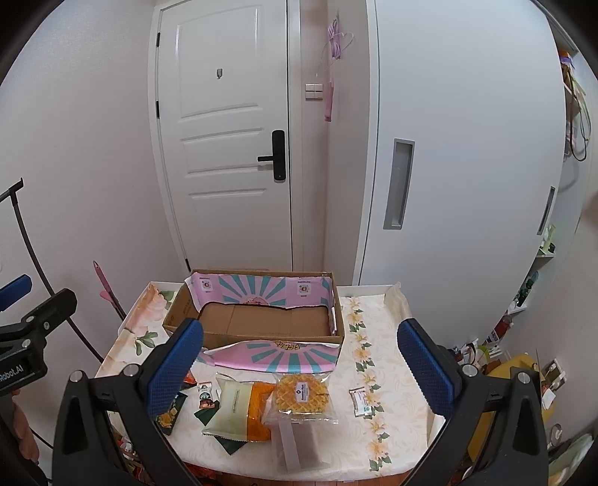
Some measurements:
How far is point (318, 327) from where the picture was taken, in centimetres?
Around 46.8 cm.
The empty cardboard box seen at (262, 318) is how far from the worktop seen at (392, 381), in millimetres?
Around 306 mm.
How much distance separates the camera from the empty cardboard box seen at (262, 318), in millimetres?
Around 492 mm.
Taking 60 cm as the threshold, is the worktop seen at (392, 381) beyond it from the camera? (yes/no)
No.
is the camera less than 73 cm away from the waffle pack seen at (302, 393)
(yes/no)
Yes.
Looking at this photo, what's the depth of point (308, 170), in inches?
Around 46.1 in.
